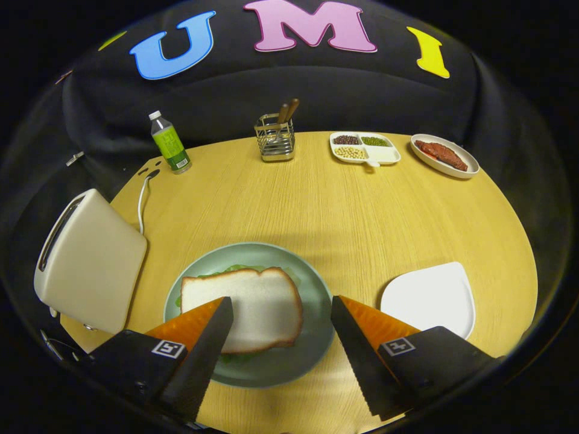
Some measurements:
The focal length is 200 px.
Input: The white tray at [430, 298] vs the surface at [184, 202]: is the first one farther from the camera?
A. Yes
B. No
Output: B
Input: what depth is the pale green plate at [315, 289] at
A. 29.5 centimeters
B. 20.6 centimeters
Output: B
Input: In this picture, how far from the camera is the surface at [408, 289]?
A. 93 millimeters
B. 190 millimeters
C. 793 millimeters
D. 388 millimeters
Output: B
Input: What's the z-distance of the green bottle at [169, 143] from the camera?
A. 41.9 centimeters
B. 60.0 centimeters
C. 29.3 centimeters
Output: A
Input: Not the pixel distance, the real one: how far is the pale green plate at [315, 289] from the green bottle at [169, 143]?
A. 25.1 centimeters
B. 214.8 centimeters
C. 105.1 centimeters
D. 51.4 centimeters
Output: D
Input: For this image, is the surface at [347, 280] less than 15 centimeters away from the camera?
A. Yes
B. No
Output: B
